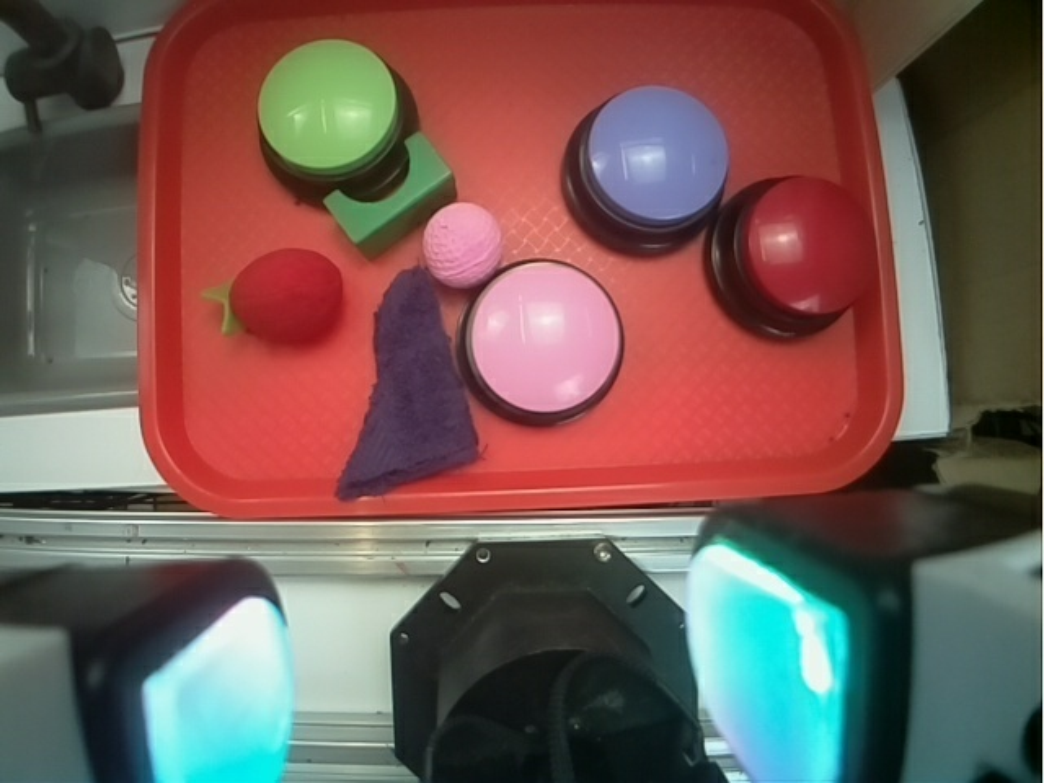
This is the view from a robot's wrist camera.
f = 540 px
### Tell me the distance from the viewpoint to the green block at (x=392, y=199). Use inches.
10.2 in.

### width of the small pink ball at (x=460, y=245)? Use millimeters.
38 mm.

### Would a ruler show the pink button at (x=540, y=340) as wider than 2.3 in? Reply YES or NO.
YES.

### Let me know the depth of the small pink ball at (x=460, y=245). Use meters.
0.256 m.

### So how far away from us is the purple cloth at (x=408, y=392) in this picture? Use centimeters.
27.6 cm.

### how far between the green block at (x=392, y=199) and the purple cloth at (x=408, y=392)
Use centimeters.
9.5 cm.

